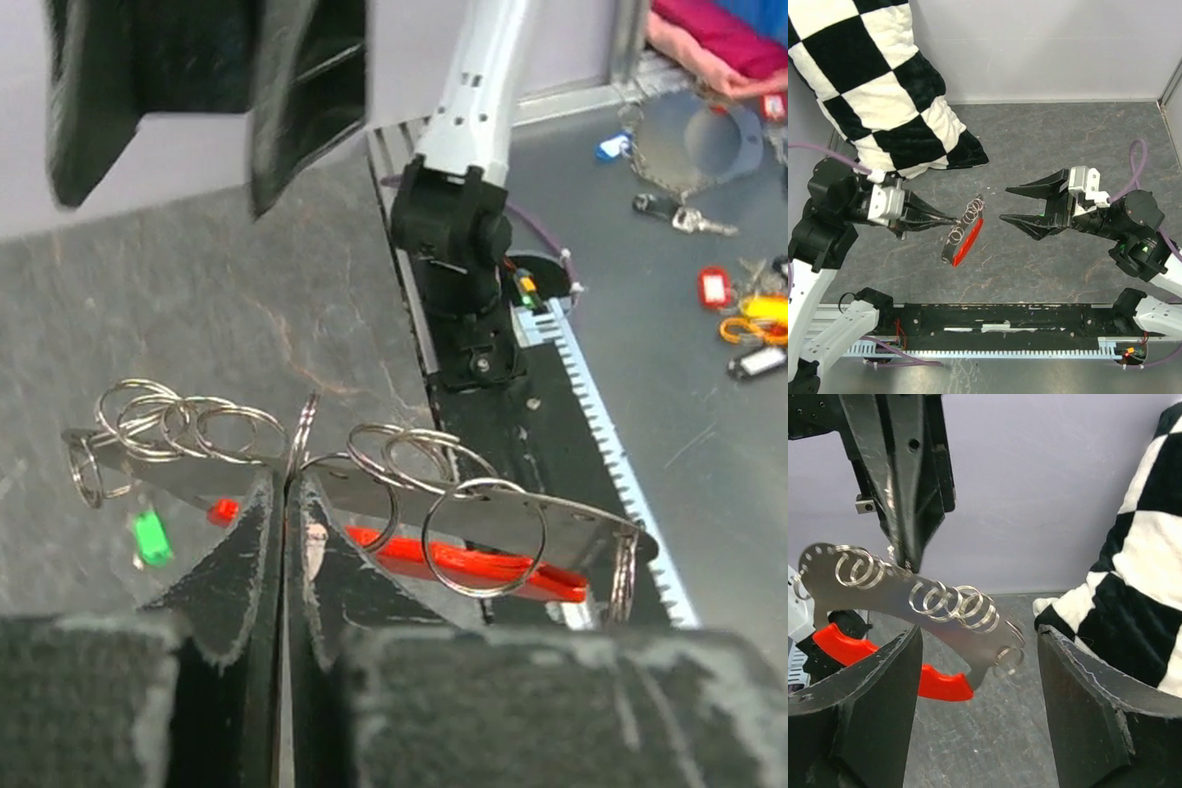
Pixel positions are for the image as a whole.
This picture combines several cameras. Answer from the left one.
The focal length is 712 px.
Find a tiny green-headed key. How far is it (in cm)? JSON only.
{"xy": [151, 539], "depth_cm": 57.1}
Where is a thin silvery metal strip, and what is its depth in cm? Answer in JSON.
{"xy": [549, 531], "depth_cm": 15.7}
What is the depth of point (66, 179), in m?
0.194
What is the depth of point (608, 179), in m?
0.716
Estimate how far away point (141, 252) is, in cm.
80.7
